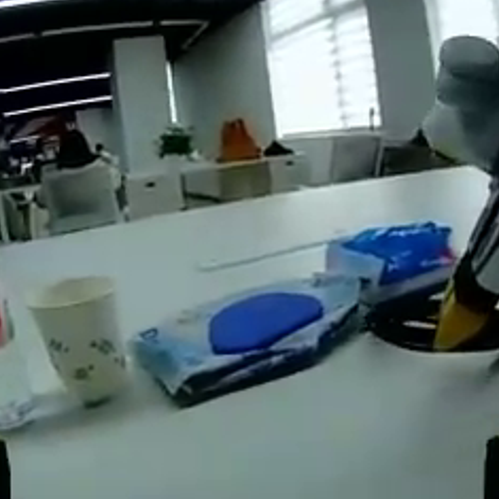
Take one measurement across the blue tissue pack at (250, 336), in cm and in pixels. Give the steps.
Actual size ≈ 19.2 cm
Edges: (146, 370), (357, 303)
Apparent size = sqrt((357 - 146)^2 + (370 - 303)^2) = 221 px
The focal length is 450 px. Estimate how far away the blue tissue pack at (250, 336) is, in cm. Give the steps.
Distance from the camera = focal length * actual size / apparent size = 450 * 19.2 / 221 = 39.1 cm
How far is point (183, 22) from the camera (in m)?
5.542
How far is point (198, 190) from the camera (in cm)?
385.5
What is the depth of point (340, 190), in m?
1.325
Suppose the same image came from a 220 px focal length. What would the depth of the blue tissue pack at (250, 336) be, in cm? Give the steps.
Distance from the camera = focal length * actual size / apparent size = 220 * 19.2 / 221 = 19.1 cm
